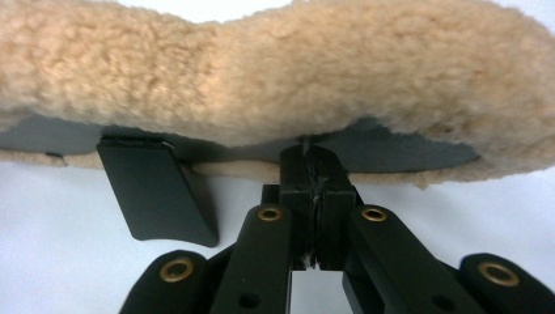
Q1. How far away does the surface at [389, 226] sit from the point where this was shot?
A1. about 7 centimeters

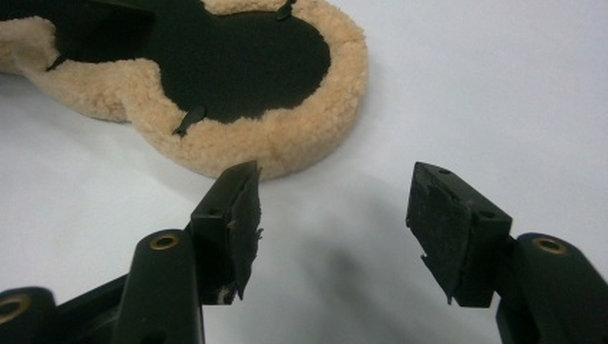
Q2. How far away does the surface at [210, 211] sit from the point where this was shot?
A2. about 7 centimeters

